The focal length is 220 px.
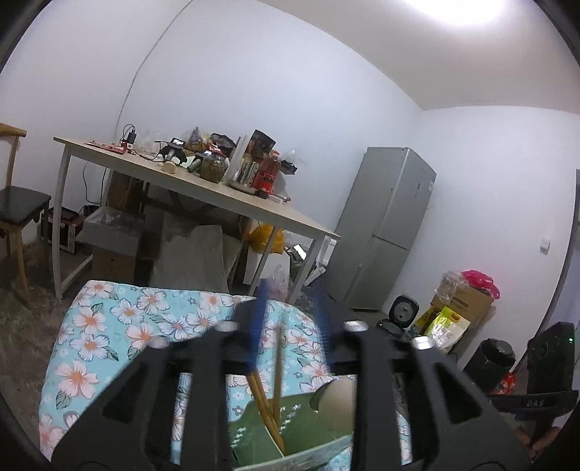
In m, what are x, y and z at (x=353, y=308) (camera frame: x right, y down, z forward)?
(0.607, 0.762, 2.037)

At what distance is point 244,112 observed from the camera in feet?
5.98

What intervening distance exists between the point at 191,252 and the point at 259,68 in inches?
71.57

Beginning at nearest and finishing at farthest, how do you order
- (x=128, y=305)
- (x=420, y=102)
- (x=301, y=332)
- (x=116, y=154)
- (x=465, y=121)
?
(x=128, y=305) → (x=301, y=332) → (x=116, y=154) → (x=465, y=121) → (x=420, y=102)

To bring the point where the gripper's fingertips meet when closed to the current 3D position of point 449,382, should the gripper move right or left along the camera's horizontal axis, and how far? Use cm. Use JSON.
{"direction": "right", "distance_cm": 5.3}

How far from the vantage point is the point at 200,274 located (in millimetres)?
1242

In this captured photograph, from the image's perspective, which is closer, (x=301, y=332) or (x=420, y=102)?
(x=301, y=332)

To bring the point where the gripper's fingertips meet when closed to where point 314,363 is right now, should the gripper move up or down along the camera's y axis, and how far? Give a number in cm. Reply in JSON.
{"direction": "down", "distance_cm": 24.4}

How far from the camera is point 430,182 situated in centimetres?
197.0

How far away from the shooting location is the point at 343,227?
2.34 metres

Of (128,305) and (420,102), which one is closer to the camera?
(128,305)

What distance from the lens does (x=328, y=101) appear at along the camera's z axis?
80.78 inches

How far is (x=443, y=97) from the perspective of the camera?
2.01 meters

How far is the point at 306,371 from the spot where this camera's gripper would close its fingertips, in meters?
0.34

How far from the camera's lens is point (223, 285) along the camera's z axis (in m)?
1.34

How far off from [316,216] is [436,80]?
2320 mm

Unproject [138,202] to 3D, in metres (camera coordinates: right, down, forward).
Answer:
(-1.192, -0.217, 1.432)

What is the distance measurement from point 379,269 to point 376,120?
1729 millimetres

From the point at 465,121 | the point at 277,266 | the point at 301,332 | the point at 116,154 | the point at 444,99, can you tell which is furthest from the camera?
the point at 444,99

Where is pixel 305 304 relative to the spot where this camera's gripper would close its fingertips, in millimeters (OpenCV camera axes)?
(116, 595, 1692)

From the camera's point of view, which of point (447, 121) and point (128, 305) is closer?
point (128, 305)

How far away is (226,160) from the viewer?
102.7cm

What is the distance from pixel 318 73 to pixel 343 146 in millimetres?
875

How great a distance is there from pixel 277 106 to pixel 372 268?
1789mm

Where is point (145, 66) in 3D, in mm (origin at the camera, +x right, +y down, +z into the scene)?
(-1398, -1577, 1342)

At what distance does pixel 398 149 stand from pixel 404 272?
4.283 feet

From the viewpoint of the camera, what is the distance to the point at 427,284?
1899mm
